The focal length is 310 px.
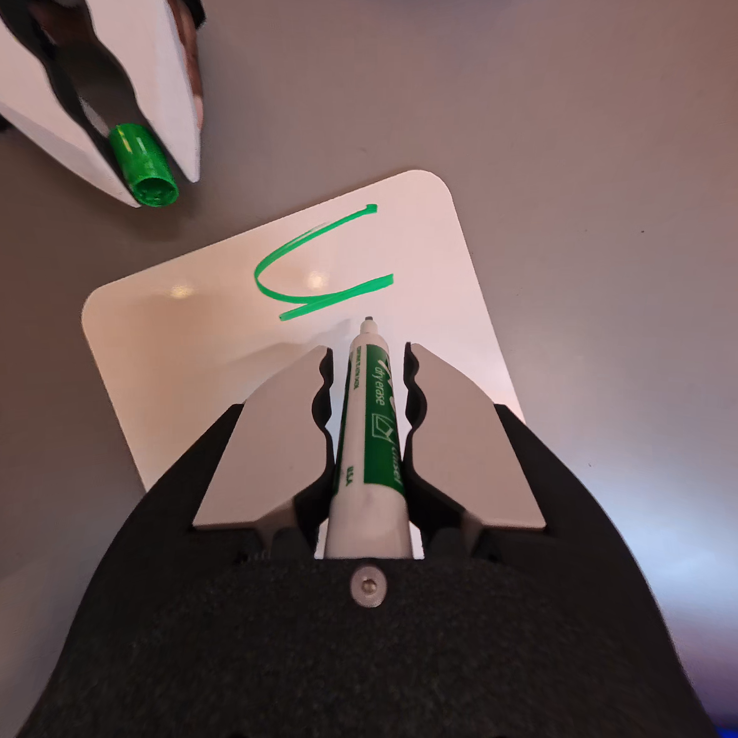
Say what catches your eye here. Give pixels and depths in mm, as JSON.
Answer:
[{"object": "cap", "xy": [143, 172], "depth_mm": 115}, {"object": "marker", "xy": [371, 431], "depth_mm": 81}, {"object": "looping green stroke", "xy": [259, 275], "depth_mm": 182}]

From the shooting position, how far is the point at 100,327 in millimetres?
185

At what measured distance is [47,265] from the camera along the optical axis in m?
0.18

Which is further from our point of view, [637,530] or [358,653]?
[637,530]

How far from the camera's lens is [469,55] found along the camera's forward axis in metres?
0.17

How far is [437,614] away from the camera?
0.152 ft

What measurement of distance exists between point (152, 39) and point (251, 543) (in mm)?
163

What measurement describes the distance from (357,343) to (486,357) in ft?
0.30

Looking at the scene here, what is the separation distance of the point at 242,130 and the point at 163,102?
7.6 cm

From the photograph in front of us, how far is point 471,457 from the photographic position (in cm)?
7.6

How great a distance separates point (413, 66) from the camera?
0.575 ft

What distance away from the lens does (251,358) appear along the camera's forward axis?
18.4 centimetres

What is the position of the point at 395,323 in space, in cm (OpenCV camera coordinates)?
(1.5, -2.7, 18.2)

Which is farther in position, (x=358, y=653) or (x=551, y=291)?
(x=551, y=291)

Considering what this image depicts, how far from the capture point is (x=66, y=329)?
0.19 m

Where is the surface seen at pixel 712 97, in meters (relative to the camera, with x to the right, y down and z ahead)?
(0.191, -0.151, 0.173)

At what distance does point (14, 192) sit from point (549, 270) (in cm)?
31.8
